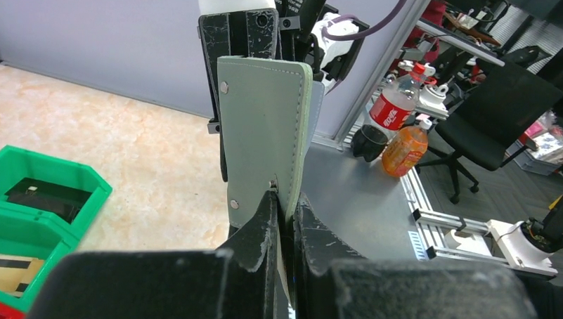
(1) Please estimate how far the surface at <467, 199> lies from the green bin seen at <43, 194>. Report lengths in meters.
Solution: about 2.89 m
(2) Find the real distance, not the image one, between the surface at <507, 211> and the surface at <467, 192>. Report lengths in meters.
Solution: about 0.41 m
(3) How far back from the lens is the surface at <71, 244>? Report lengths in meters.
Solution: about 0.50 m
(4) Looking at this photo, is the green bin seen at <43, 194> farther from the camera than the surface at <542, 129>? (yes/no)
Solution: no
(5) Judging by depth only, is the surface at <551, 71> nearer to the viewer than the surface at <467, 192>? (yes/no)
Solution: no
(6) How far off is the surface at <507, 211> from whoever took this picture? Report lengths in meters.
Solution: about 2.67 m
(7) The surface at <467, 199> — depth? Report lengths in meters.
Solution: about 2.59 m
